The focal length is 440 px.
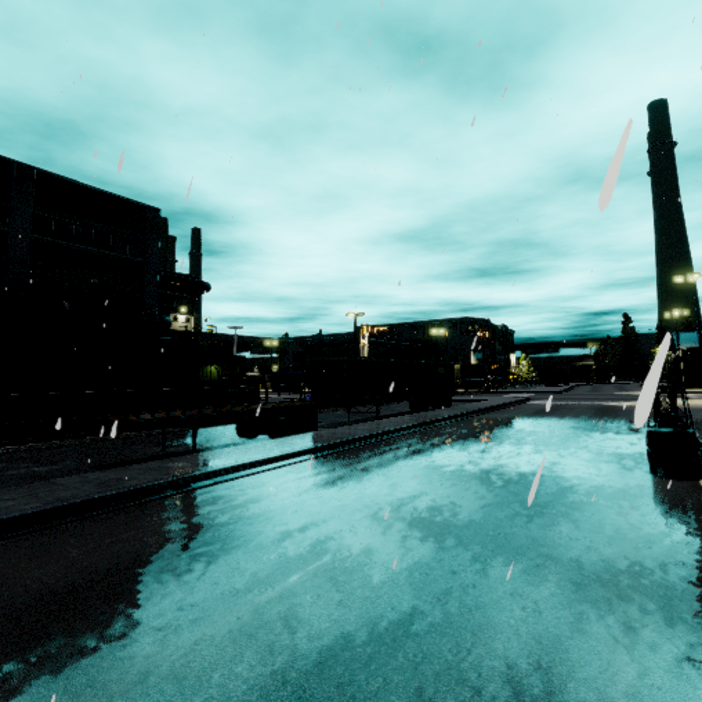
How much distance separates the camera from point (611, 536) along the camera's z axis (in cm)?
728

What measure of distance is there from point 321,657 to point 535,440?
612 inches

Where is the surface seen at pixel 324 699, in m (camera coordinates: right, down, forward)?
(-0.21, 2.91, 3.89)

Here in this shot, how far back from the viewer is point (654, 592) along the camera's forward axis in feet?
17.9

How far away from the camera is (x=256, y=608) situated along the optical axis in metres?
5.42

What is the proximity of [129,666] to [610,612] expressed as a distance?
501 centimetres

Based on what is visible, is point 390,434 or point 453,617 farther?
point 390,434

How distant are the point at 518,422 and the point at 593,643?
21407 mm

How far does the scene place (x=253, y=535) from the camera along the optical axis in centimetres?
788

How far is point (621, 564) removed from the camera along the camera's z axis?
6.25 m

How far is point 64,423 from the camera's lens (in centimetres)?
2495

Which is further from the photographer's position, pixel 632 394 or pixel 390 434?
pixel 632 394

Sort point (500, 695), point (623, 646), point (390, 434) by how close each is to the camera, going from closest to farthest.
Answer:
point (500, 695)
point (623, 646)
point (390, 434)

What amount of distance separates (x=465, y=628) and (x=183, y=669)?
281 centimetres

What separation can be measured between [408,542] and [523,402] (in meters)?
35.9

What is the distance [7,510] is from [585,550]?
33.7 feet

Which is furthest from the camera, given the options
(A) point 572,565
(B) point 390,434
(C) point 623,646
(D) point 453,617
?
(B) point 390,434

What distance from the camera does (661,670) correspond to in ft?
13.3

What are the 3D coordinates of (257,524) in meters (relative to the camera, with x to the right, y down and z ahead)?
(-1.70, 3.21, 8.45)

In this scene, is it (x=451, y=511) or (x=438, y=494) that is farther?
(x=438, y=494)

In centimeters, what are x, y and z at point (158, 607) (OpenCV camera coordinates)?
(-227, 304, 554)

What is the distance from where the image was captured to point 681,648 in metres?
4.36

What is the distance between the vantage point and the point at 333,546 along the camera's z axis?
7.26 m
